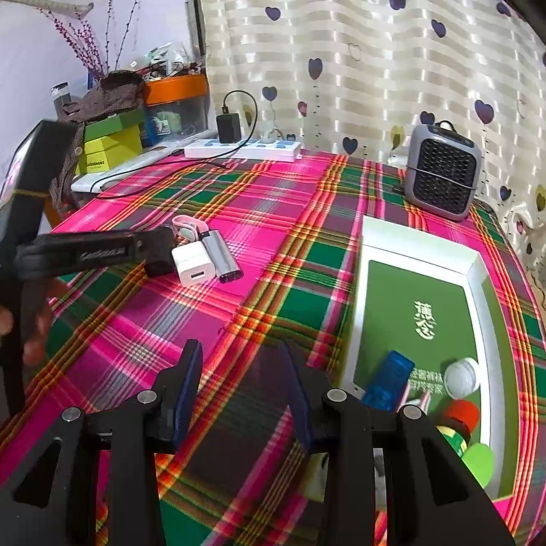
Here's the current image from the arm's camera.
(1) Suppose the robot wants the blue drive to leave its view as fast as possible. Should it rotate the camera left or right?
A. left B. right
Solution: A.
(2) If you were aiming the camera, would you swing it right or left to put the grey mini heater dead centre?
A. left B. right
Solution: B.
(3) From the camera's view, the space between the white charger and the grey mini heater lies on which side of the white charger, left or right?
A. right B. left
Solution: A.
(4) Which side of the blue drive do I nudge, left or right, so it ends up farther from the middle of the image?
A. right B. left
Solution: B.
